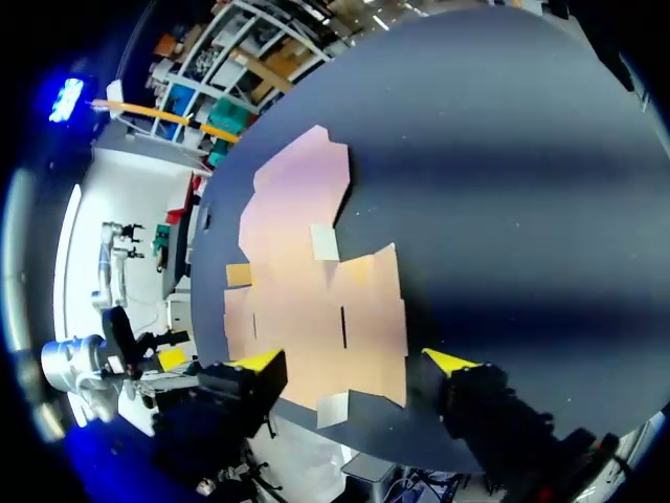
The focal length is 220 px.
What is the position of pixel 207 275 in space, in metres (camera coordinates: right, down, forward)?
(-0.403, 0.017, 0.526)

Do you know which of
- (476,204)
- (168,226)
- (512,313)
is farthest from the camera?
(168,226)

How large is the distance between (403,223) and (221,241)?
462mm

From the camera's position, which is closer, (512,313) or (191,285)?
(512,313)

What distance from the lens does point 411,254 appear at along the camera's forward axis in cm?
19.1

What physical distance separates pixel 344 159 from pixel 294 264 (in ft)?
0.491

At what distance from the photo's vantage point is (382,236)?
8.28 inches

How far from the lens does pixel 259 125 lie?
0.453 metres

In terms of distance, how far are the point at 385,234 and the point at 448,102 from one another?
172 mm

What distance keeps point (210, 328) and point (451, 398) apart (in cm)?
60.2

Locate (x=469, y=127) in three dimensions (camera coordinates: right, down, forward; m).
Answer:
(0.118, -0.140, 0.160)

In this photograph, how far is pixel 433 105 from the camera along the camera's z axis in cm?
18.3

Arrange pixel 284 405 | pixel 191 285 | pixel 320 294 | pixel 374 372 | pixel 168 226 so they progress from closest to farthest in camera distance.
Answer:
pixel 374 372 < pixel 320 294 < pixel 284 405 < pixel 191 285 < pixel 168 226

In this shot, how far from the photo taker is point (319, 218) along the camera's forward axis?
0.857 feet

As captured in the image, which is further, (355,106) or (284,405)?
(284,405)

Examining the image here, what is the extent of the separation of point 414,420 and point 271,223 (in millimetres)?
327

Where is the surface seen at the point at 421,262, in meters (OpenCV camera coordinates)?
(0.062, -0.006, 0.185)

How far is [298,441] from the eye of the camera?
136.5 centimetres

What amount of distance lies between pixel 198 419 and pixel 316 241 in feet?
0.604

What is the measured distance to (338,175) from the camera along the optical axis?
24.9 cm

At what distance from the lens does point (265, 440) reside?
1.682m

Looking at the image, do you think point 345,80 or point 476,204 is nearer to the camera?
point 476,204

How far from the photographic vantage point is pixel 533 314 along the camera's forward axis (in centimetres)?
12.3
